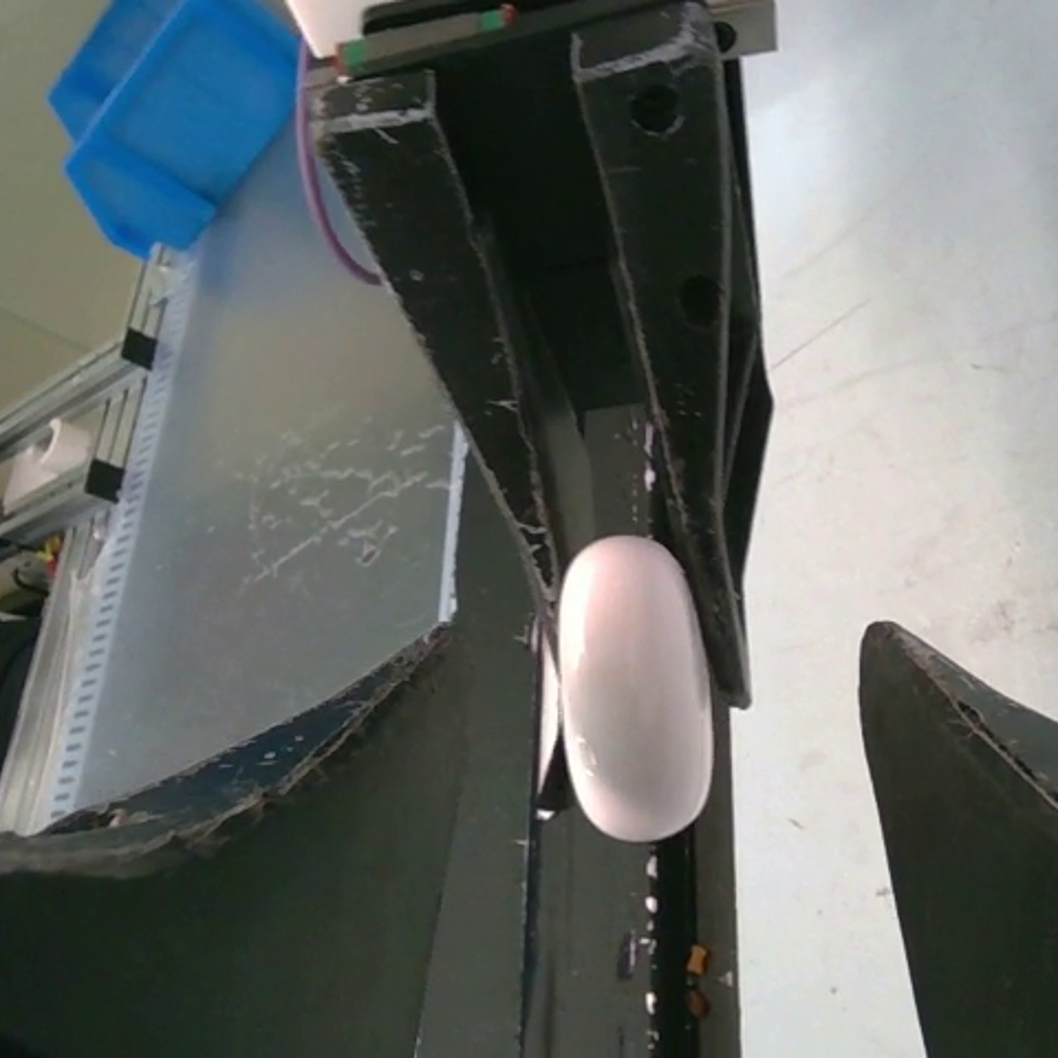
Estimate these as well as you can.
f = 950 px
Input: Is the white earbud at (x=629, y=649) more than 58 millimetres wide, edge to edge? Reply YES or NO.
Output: NO
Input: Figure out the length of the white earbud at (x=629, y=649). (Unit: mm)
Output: 53 millimetres
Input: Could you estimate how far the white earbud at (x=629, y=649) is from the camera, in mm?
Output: 163 millimetres
